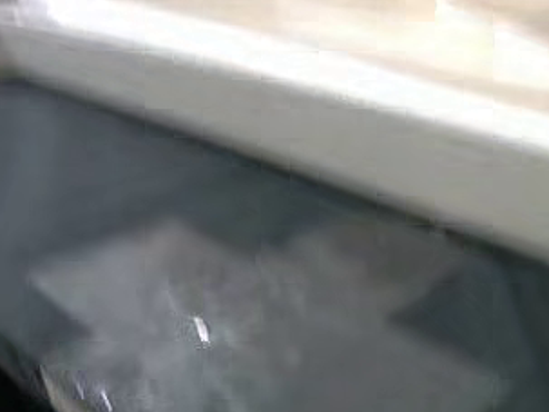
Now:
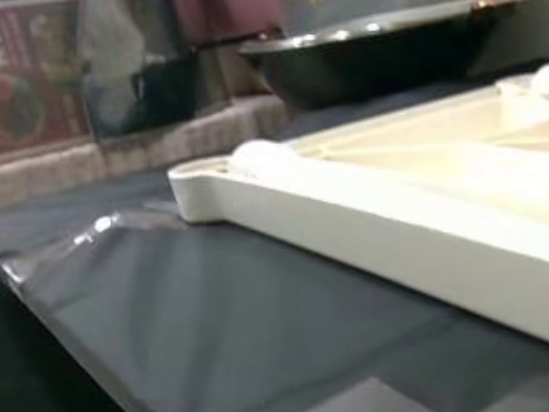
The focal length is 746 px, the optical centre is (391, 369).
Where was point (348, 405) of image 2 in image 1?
[138, 249]
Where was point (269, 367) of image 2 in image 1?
[52, 216]
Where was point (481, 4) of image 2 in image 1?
out of view
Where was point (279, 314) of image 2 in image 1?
[69, 165]
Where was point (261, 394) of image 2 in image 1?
[41, 242]
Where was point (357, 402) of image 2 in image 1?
[149, 246]
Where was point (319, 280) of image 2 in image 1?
[117, 132]
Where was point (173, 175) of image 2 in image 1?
out of view
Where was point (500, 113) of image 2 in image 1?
out of view
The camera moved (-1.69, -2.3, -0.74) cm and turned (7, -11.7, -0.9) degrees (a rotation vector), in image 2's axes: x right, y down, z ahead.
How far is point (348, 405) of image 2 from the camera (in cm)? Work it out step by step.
Same point in image 1: (138, 249)
Lens distortion: small
Without the rotation = (138, 249) rotated by (-7, 11.7, 0.9) degrees = (302, 342)
Shift in y = 342 - 405 = -63 px
Pixels from centre = 342 - 369 = -27 px
Depth = (focal length * move down - pixels from centre * move ahead) / shift = (746 * (-2.3) - (-27) * (-0.74)) / (-63) = (-1715.8 - 19.98) / (-63) = -1735.78 / (-63) = 27.6 cm
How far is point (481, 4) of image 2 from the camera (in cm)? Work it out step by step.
Same point in image 1: out of view, so can't triangulate
Estimated depth ~ 90.2 cm
